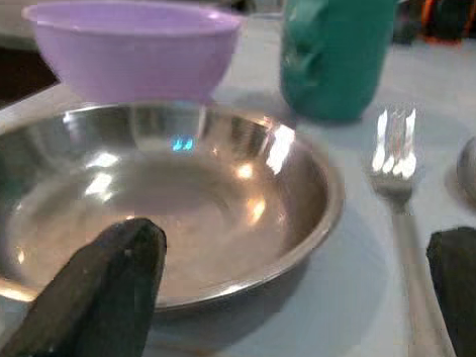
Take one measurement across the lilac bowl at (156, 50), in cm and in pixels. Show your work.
Real span ≈ 12.0 cm
Opposite edges: (39, 50), (233, 50)
Span in pixels = 233 - 39 = 194 px
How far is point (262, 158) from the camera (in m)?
0.216
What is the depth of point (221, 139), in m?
0.226
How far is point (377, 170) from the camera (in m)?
0.236
